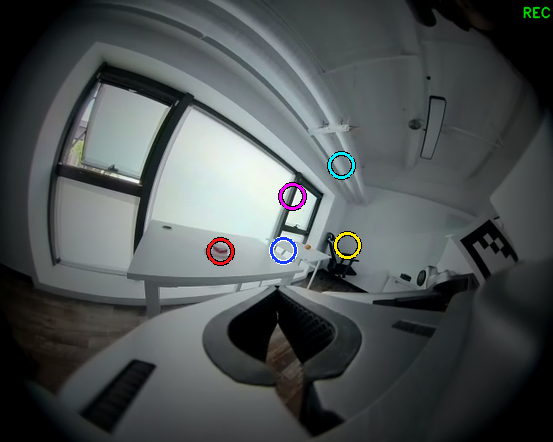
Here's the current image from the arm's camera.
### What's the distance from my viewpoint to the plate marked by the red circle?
The depth at the plate marked by the red circle is 0.63 metres.

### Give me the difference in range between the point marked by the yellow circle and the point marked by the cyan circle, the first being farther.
Compared with the point marked by the cyan circle, the point marked by the yellow circle is farther from the lens by 1.36 metres.

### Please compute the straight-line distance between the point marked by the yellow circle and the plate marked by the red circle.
The 3D distance between the point marked by the yellow circle and the plate marked by the red circle comes to 3.06 metres.

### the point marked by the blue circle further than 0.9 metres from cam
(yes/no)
yes

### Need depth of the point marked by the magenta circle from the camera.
The camera is separated from the point marked by the magenta circle by 1.88 metres.

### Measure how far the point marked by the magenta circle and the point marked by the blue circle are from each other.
Taking depth into account, the point marked by the magenta circle and the point marked by the blue circle are 0.87 metres apart.

